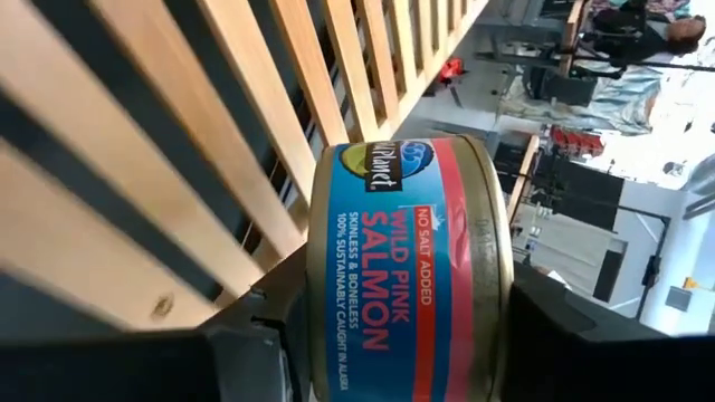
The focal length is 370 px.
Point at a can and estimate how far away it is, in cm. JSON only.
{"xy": [408, 268], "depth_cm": 7.3}
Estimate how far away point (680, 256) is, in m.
2.579
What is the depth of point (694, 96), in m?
2.862
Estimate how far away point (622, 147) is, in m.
3.005
